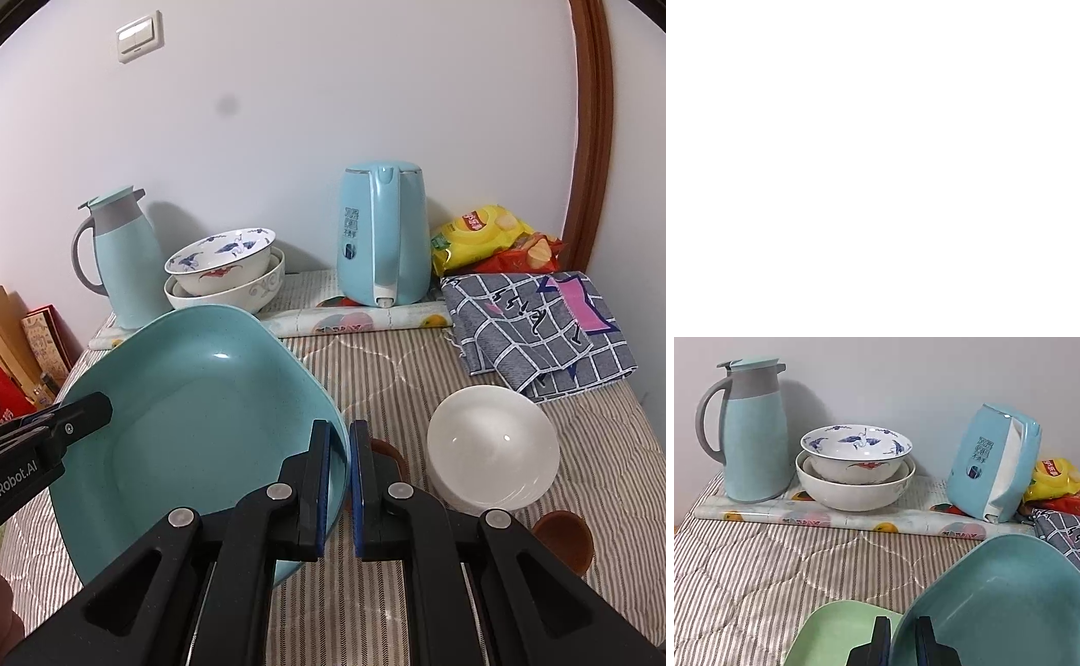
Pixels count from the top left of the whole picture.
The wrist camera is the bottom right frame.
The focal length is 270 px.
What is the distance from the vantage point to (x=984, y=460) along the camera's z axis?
408mm

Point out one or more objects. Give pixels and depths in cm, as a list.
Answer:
- thermos jug [750, 430]: 36.9 cm

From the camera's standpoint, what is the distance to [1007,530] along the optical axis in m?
0.41

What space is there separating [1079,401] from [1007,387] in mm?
196

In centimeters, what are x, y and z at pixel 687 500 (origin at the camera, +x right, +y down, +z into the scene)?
(-50.6, -3.5, 58.1)

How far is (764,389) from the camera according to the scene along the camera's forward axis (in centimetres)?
35.8

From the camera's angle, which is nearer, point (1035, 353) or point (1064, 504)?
point (1035, 353)

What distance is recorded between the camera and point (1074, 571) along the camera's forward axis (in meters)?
0.13

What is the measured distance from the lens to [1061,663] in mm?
116

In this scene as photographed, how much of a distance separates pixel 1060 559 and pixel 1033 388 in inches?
18.74

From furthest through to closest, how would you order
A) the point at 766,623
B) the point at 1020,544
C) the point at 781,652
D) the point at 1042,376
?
the point at 1042,376, the point at 766,623, the point at 781,652, the point at 1020,544

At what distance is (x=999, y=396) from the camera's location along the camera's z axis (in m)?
0.47

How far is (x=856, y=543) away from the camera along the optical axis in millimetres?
385

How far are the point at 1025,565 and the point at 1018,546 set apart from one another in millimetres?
16

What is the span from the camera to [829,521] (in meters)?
0.39

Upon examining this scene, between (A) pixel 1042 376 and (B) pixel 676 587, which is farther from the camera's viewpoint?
(A) pixel 1042 376

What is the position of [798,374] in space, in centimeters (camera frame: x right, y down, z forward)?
(-15.0, -24.7, 44.9)

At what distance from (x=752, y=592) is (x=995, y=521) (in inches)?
15.30
